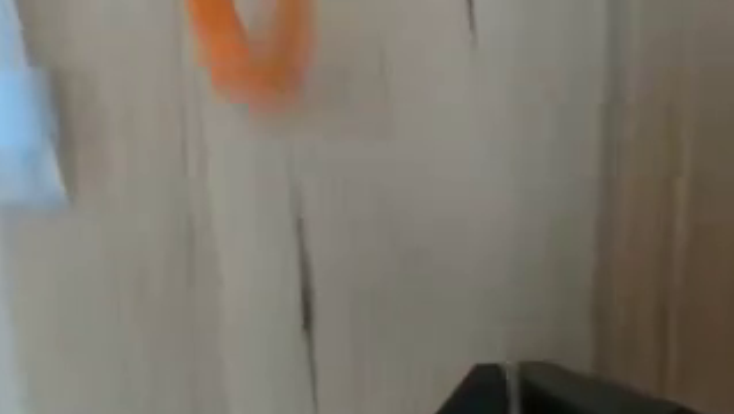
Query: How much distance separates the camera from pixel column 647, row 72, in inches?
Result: 4.0
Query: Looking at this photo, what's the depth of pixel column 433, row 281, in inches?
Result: 4.5
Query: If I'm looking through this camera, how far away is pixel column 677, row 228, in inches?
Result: 4.0
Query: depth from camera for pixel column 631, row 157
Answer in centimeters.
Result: 10.2
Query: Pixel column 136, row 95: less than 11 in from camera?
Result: Yes
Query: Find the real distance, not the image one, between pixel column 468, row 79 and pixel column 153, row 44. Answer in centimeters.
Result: 5.3
